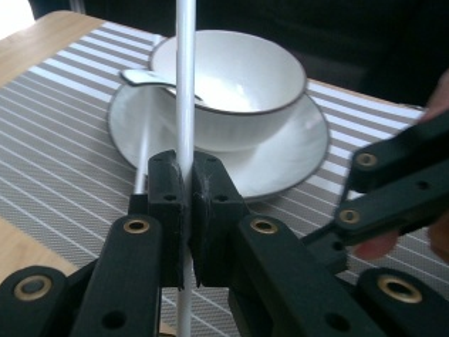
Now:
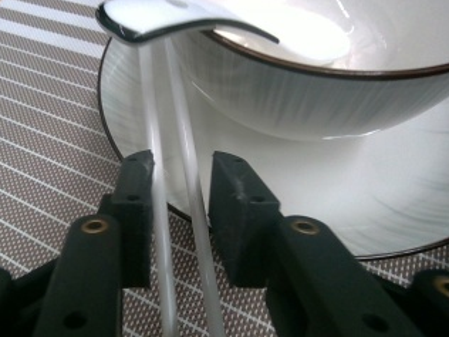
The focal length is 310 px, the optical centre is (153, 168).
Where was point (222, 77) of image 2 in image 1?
[173, 111]
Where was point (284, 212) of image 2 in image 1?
hidden
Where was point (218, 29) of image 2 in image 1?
[171, 90]
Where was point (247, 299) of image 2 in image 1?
hidden
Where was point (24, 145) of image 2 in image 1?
[57, 144]
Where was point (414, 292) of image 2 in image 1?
on the gripper
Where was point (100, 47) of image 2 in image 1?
[110, 96]
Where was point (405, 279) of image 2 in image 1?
hidden
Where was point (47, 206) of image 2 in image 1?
[69, 178]
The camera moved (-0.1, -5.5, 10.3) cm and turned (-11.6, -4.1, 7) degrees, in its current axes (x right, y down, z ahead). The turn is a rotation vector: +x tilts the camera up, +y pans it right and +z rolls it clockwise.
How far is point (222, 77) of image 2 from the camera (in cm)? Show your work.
Match in image 1: (173, 111)
Lens distortion: small
Corrected for the turn = (173, 111) rotated by (11.6, 4.1, -7) degrees = (186, 39)
Disparity in y = 39 - 77 = -38 px
Pixels from centre = 39 - 168 = -129 px
Depth = (focal length * move down - pixels from centre * move ahead) / disparity = (310 * (-5.5) - (-129) * 10.3) / (-38) = (-1705 - (-1328.7)) / (-38) = -376.3 / (-38) = 9.9 cm
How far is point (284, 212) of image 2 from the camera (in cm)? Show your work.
Match in image 1: hidden, so can't triangulate
Estimated depth ~ 12.7 cm
